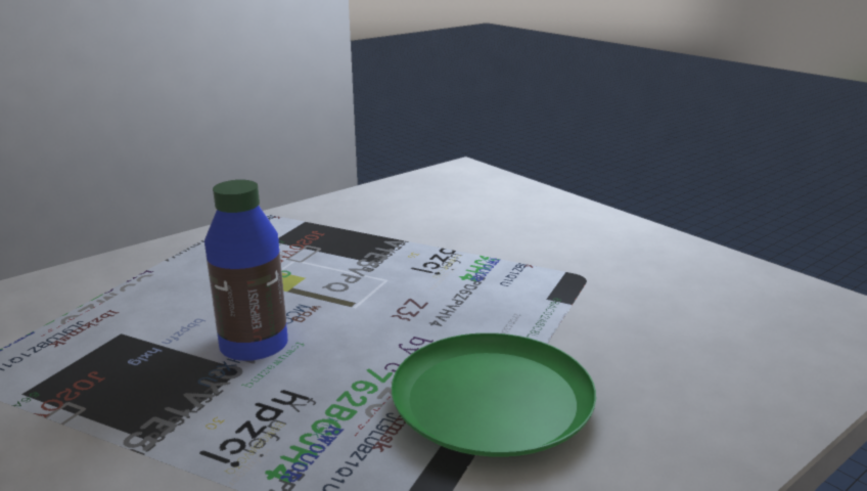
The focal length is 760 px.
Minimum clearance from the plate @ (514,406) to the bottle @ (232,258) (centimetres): 9.8
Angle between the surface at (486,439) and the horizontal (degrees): 0
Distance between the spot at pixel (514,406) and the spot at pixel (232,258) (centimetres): 21.1
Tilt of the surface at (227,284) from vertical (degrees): 0
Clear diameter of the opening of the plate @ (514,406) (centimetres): 13.0
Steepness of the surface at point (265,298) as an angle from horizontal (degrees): 90
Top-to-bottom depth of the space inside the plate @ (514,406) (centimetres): 1.0
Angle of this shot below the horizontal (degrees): 24
